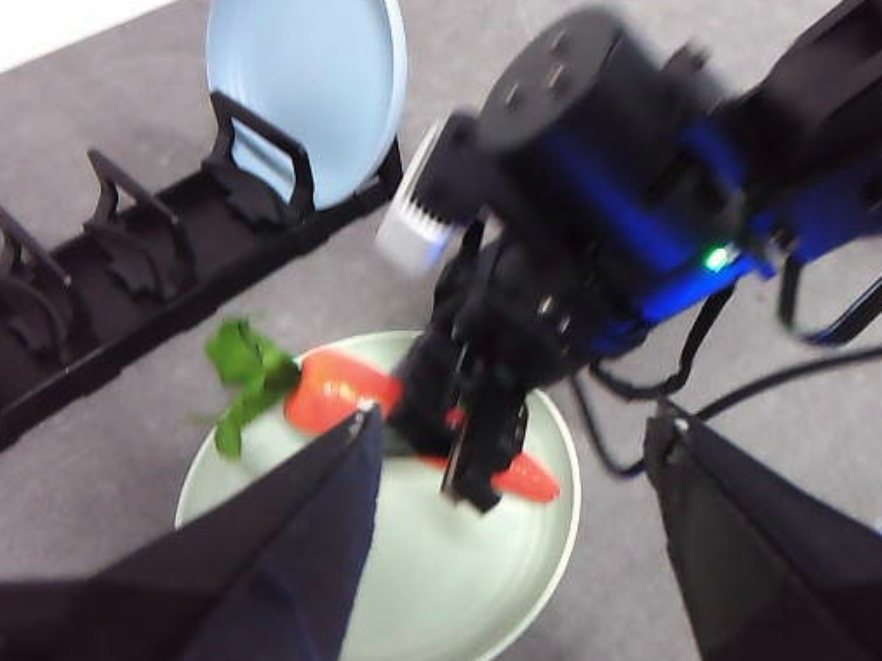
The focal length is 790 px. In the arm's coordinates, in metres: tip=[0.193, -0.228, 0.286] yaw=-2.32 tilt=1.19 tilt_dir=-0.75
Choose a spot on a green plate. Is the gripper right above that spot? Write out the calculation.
Green plate: pixel (456, 580)
Spot straight below the gripper: below the picture
Offset right in the picture ≈ -0.034 m
Offset up in the picture ≈ 0.102 m
Picture right, in the arm's axes = (cos(yaw), sin(yaw)) = (cos(-2.32), sin(-2.32)) = (-0.681, -0.732)
Picture up, in the arm's axes = (-sin(yaw), cos(yaw)) = (0.732, -0.681)
Move = offset right × picture right + offset up × picture up = -0.034 × (-0.681, -0.732) + 0.102 × (0.732, -0.681) = (0.098, -0.045) m
New position = tip + move = (0.193, -0.228) + (0.098, -0.045) = (0.291, -0.273) m
Distance to move = √(0.098² + (-0.045)²) = 0.108 m
Lined up (within 0.02 m)? 0.108 ≥ 0.02, so no
